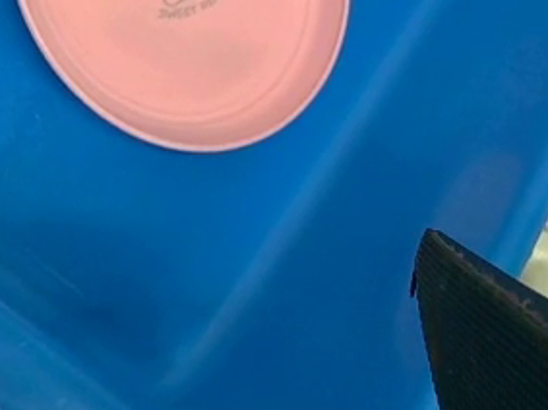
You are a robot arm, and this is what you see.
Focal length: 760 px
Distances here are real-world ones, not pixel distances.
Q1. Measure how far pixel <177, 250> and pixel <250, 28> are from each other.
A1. 129mm.

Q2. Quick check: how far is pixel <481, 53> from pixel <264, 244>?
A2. 166mm.

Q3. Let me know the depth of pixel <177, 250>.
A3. 400mm.

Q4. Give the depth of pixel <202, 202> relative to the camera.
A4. 408mm.

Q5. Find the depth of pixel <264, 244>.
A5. 425mm.

